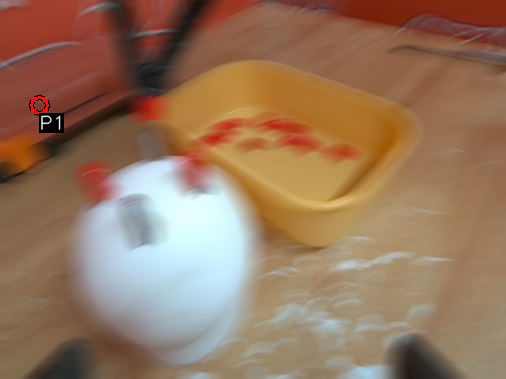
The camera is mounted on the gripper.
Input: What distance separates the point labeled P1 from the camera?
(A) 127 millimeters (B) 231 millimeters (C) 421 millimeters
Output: C
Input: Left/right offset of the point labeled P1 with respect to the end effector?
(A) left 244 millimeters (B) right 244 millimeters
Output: A
